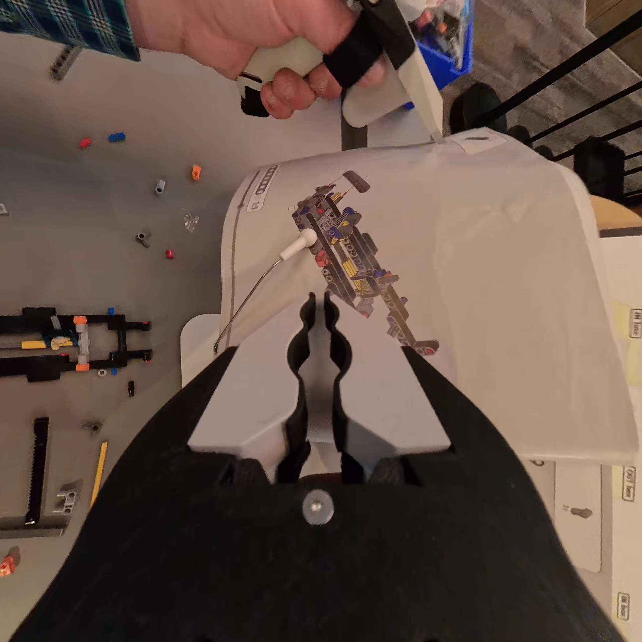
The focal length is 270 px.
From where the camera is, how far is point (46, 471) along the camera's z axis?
0.893 ft

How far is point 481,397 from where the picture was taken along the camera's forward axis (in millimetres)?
118

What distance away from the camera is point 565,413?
110 millimetres

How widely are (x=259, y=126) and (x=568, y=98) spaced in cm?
280.4

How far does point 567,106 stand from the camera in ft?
6.38

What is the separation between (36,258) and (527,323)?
0.40 metres

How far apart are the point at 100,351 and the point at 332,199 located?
293 mm

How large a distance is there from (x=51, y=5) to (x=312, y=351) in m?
0.24

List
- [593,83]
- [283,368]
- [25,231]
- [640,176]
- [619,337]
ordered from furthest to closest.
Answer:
1. [640,176]
2. [593,83]
3. [25,231]
4. [619,337]
5. [283,368]

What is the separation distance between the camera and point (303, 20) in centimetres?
15.7

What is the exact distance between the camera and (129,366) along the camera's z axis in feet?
0.99

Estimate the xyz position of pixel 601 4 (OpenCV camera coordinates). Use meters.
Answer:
(1.962, -2.212, 1.883)

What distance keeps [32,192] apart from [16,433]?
9.27 inches

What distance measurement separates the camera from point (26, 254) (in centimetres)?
26.1

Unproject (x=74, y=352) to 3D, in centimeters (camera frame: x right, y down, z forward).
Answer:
(-25.7, 3.3, 28.0)

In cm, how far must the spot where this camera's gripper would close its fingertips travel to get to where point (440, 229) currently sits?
7.0

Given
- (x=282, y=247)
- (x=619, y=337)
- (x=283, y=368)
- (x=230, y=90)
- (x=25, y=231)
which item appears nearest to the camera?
(x=283, y=368)

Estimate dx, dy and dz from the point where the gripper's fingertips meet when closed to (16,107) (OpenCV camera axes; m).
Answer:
(-0.289, -0.188, 0.103)

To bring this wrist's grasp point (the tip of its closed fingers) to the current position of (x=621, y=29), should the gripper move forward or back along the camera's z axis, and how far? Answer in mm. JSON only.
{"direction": "forward", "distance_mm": 832}

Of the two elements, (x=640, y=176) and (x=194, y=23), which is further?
(x=640, y=176)

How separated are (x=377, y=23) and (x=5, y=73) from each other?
0.35m

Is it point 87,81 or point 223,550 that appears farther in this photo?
point 87,81

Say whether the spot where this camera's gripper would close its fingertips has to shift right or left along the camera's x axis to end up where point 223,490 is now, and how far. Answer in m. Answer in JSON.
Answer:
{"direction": "left", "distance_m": 0.019}

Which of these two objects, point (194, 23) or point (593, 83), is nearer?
point (194, 23)

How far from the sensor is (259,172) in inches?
8.46

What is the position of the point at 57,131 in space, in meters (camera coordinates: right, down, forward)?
(-0.263, -0.189, 0.269)

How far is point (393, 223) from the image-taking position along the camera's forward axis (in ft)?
0.48
